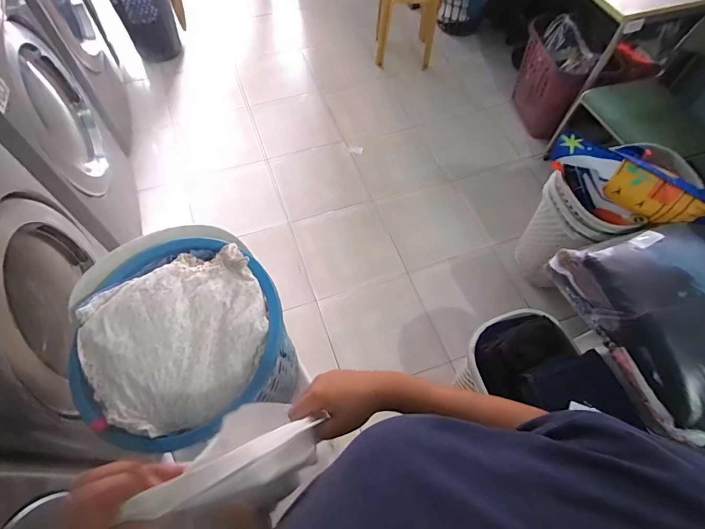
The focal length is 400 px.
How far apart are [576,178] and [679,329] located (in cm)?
50.6

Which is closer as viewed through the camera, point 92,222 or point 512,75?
point 92,222

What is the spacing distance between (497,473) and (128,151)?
2097 mm

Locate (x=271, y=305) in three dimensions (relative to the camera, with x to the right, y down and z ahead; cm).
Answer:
(-14.3, 7.3, 70.9)

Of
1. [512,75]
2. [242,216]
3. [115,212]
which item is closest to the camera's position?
[115,212]

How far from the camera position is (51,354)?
1.039 meters

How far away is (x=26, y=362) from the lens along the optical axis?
2.528ft

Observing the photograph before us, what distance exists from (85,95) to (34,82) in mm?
175

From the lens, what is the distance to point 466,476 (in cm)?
28.3

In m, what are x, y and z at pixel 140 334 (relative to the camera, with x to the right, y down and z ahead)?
(-0.358, 0.118, 0.678)

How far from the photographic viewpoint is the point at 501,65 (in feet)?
7.190

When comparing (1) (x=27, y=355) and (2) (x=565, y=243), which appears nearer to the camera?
(1) (x=27, y=355)

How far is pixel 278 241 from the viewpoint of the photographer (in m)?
1.674

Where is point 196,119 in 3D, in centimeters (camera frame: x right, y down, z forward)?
(-79.9, -74.4, 206.4)

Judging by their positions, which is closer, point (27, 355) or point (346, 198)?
point (27, 355)

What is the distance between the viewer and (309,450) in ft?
1.490

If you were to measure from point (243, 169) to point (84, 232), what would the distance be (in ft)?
2.688

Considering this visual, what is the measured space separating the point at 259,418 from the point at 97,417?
0.335m

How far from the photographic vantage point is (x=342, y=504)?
31.1 cm

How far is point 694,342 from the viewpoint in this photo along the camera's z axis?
2.957ft

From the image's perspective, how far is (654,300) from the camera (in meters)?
0.947

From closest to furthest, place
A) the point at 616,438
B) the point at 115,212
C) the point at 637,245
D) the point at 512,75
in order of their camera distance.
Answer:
the point at 616,438 → the point at 637,245 → the point at 115,212 → the point at 512,75

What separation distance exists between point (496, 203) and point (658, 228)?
0.698 metres
